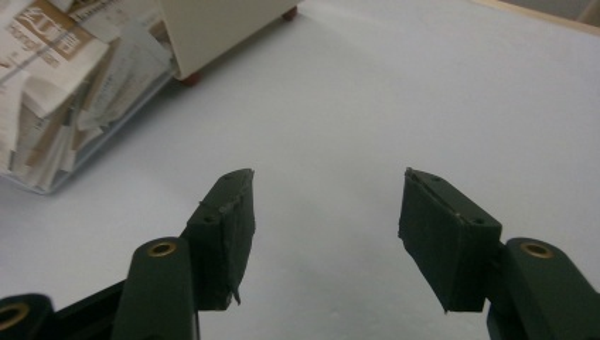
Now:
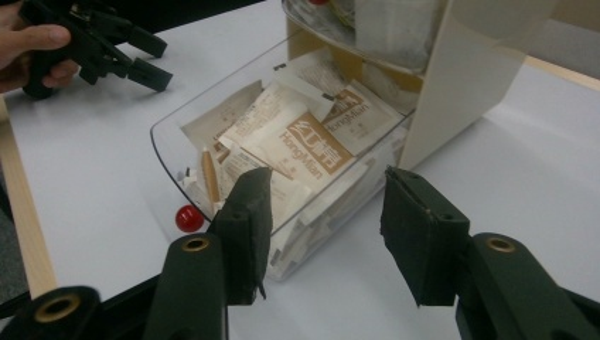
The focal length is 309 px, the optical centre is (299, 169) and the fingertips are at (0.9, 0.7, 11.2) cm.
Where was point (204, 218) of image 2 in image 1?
out of view
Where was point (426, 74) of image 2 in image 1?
out of view
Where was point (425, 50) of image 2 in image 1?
out of view
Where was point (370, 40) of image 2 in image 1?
out of view
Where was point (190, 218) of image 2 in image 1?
out of view
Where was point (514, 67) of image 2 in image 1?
out of view
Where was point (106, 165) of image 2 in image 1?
out of view
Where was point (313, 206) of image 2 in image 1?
[51, 97]
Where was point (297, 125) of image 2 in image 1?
[27, 13]
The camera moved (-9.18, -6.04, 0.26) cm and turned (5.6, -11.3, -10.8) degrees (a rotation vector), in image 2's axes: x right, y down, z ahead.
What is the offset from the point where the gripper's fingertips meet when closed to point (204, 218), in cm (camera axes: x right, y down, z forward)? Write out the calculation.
In image 1: out of view, so can't triangulate
Depth ≈ 18.7 cm
Right of the camera = (x - centre x) · depth / focal length = (204 - 299) · 18.7 / 309 = -5.7 cm
Down from the camera = (y - centre y) · depth / focal length = (218 - 169) · 18.7 / 309 = 3.0 cm
From the fingertips = (right, down, depth) - fingertips = (-5.7, 3.0, 18.7) - (0.9, 0.7, 11.2) = (-6.6, 2.3, 7.5) cm
Between the fingers? no
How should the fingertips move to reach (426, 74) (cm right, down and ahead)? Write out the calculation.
In image 1: out of view, so can't triangulate
Depth ≈ 15.7 cm
Right of the camera = (x - centre x) · depth / focal length = (426 - 299) · 15.7 / 309 = 6.5 cm
Down from the camera = (y - centre y) · depth / focal length = (74 - 169) · 15.7 / 309 = -4.8 cm
From the fingertips = (right, down, depth) - fingertips = (6.5, -4.8, 15.7) - (0.9, 0.7, 11.2) = (5.6, -5.5, 4.5) cm
Between the fingers? no
